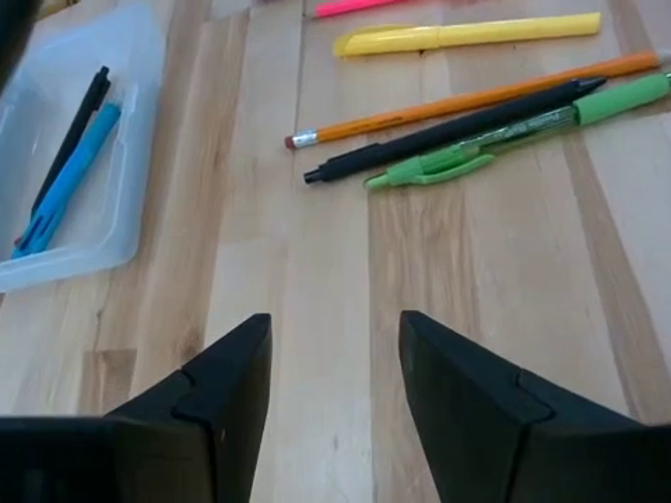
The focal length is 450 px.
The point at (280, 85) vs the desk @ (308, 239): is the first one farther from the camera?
yes
